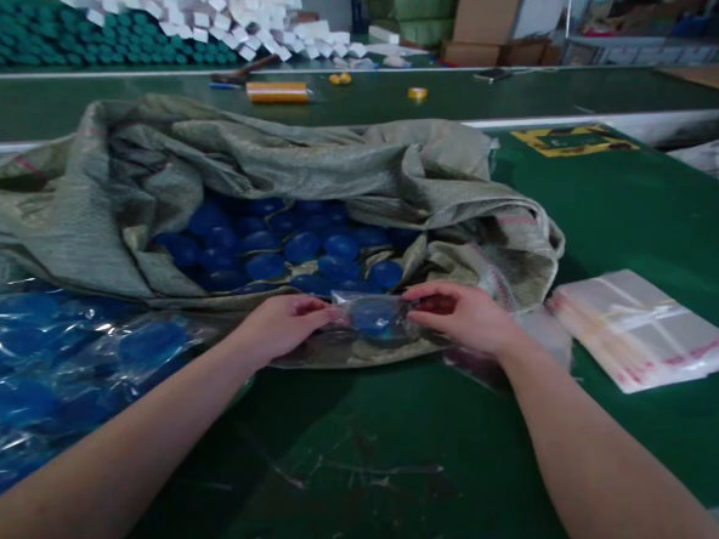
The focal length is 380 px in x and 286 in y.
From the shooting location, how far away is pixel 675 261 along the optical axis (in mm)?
529

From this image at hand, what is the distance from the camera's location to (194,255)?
47.9 centimetres

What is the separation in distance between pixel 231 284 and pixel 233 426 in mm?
222

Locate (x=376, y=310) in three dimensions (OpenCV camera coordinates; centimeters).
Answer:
(2.0, 6.1, 42.1)

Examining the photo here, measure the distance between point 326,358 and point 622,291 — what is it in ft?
1.16

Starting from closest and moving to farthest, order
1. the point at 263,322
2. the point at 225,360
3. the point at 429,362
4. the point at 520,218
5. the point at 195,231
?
the point at 225,360 → the point at 263,322 → the point at 429,362 → the point at 520,218 → the point at 195,231

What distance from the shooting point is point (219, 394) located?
316 millimetres

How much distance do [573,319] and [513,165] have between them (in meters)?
0.53

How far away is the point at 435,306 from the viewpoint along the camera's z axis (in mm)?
429

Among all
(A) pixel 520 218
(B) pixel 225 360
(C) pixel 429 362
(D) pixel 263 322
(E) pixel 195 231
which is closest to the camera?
(B) pixel 225 360

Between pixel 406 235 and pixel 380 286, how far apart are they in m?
0.12

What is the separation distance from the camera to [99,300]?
0.45 m

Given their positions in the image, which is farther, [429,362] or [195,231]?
[195,231]

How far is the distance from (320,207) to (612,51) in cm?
207.6

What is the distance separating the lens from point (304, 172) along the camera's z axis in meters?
0.55

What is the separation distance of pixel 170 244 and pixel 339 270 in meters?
0.20

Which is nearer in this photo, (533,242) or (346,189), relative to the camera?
(533,242)

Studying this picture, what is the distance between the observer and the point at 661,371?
1.092 feet

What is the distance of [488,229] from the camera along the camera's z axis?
0.50 m

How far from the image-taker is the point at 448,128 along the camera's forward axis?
73.7cm

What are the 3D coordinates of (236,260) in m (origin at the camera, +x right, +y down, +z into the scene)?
(-0.157, -0.015, 0.507)

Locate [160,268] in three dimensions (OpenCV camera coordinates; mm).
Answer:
(-198, 0, 398)

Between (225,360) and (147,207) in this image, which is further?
(147,207)
